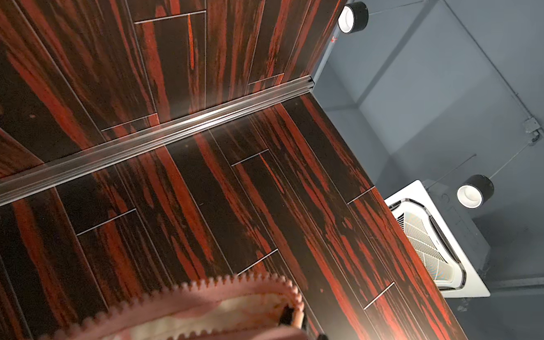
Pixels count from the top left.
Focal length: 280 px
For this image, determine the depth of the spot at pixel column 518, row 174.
202.4 centimeters
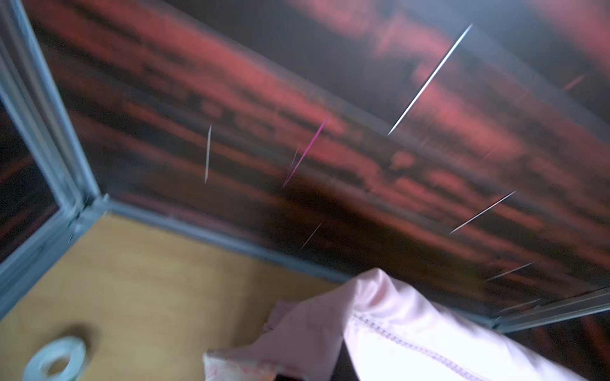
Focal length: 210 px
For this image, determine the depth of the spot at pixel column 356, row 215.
41.0 centimeters
